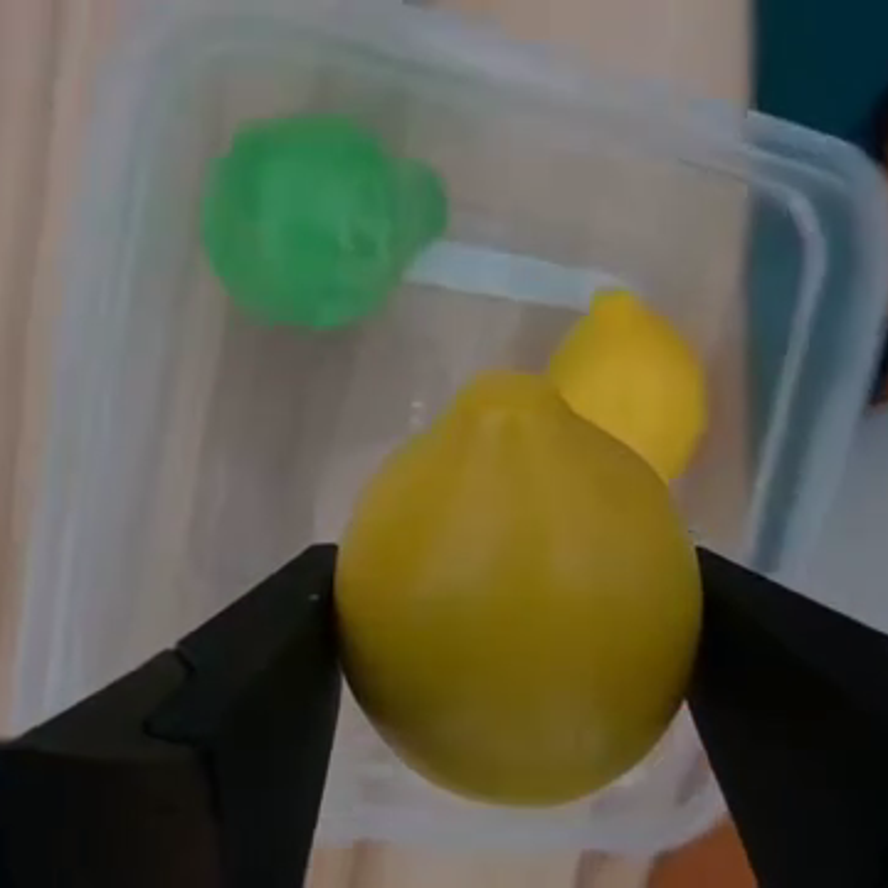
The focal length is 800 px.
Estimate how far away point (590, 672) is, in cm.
8.2
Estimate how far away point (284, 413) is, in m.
0.221
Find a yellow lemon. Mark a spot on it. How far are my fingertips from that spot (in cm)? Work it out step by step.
Where the fingertips would meet: at (511, 590), depth ≈ 11.0 cm
Yellow lemon: at (625, 373), depth ≈ 19.6 cm
Ahead = object depth − fingertip depth = 19.6 − 11.0 = 8.6 cm
Right of the fingertips ≈ 3.6 cm
Down from the fingertips ≈ -3.8 cm
Distance = √(ahead² + right² + down²) = √(8.6² + 3.6² + (-3.8)²) = 10.1 cm
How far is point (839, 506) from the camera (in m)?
0.246
